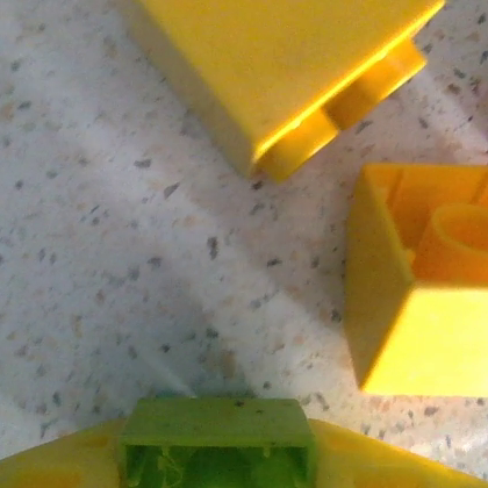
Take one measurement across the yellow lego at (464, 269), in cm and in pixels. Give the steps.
Actual size ≈ 4.1 cm
Opposite edges: (461, 396), (467, 166)
Size in the image = √((467 - 461)² + (396 - 166)²) = 230 px
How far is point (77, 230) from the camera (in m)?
0.093
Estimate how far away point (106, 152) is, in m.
0.091
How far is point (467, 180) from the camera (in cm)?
8.1
